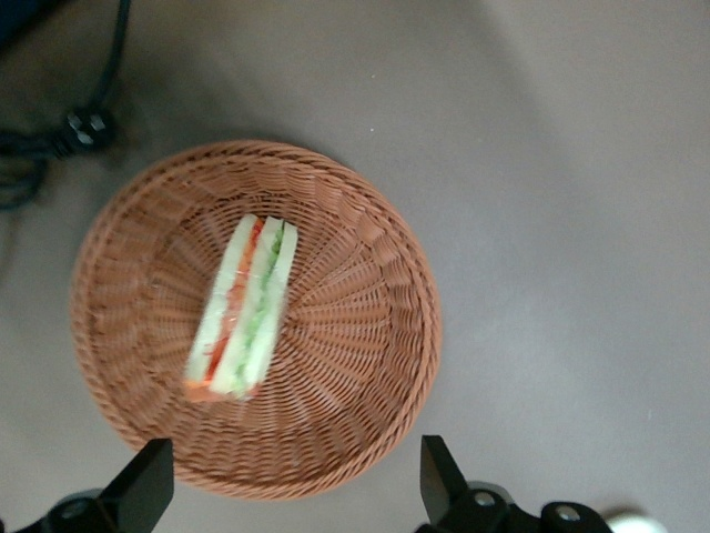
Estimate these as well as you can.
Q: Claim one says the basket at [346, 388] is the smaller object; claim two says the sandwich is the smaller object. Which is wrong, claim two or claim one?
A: Claim one
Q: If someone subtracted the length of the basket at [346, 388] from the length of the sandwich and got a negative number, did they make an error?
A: No
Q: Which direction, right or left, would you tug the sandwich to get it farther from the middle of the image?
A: Left
